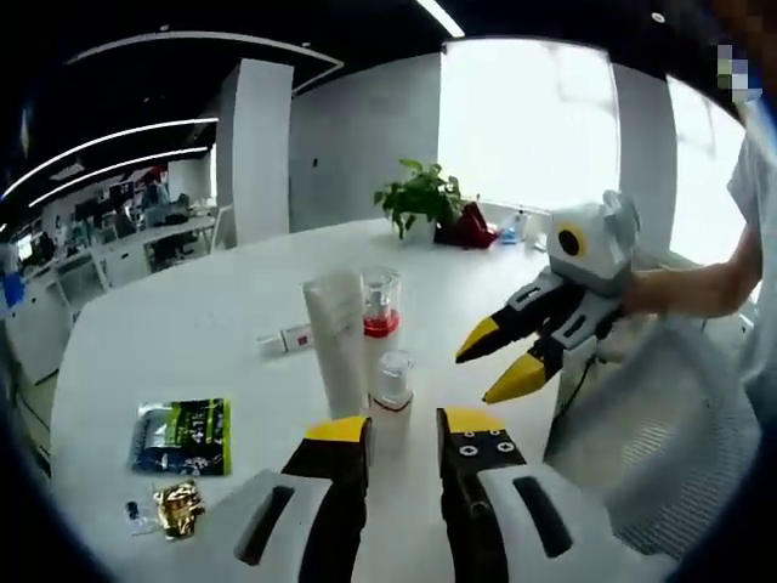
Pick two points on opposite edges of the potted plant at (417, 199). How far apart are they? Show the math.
Actual size ≈ 27.5 cm
Edges: (396, 182), (449, 225)
Size in pixels = sqrt((449 - 396)^2 + (225 - 182)^2) = 68 px
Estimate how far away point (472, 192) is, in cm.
227.6
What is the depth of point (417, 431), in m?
0.259
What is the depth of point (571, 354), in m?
0.148
